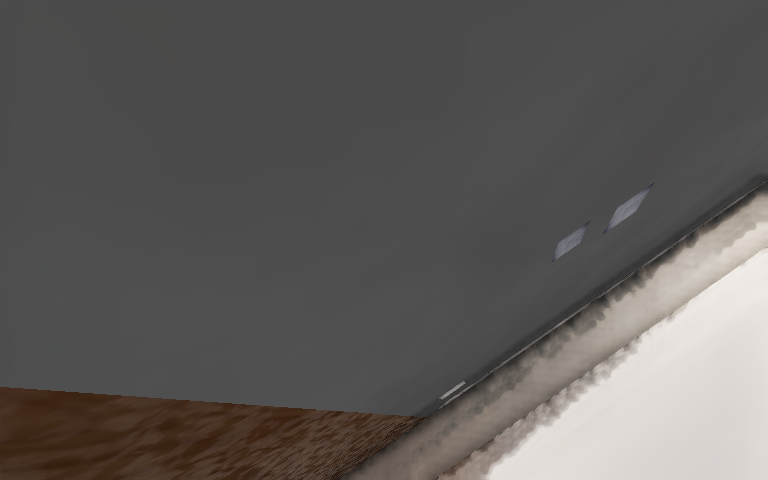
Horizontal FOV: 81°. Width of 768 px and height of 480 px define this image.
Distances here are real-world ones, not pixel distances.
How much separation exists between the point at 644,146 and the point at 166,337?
1.340 feet

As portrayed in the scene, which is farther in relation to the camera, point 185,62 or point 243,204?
point 243,204

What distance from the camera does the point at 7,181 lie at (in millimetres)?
121

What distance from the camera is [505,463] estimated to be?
32.9 cm

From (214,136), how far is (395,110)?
0.073 meters

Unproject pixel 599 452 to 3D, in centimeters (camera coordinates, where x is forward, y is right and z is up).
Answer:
(15.0, 7.2, -7.1)

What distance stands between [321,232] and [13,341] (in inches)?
5.02

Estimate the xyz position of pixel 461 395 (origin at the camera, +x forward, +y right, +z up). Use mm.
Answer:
(1299, 222, -446)

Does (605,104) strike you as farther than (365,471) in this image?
No

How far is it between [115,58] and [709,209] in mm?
1284

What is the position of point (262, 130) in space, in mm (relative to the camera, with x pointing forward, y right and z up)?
(154, -41, 37)

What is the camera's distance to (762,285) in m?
0.317

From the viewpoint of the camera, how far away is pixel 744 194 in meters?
1.263

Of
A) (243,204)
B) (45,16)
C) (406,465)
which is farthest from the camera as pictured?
(406,465)

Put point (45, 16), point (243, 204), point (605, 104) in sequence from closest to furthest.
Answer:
1. point (45, 16)
2. point (243, 204)
3. point (605, 104)

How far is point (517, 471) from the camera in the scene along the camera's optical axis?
0.796 ft

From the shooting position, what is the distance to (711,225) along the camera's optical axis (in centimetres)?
131.2

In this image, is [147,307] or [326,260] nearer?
[147,307]

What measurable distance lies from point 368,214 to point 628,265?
3.351 ft

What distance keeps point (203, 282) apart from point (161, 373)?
0.265 ft

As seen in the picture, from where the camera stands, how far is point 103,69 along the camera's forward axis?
112 millimetres

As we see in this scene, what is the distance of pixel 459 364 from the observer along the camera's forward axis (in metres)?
0.829

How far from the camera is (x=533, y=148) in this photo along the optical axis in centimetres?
28.3
